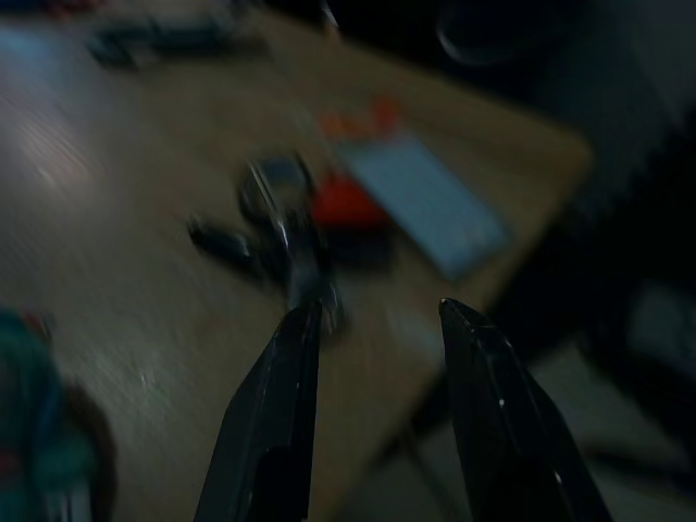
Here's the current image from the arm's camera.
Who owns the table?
The photo can't tell me that.

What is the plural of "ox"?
Oxen

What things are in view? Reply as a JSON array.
["wooden tabletop", "black gripper jaws", "pale blue-grey flat rectangular object", "red object", "orange object", "dark object with a shiny strip", "teal object"]

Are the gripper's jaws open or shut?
The gripper's jaws are open.

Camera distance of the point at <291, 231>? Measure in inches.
The distance between the lens and the point at <291, 231> is 8.9 inches.

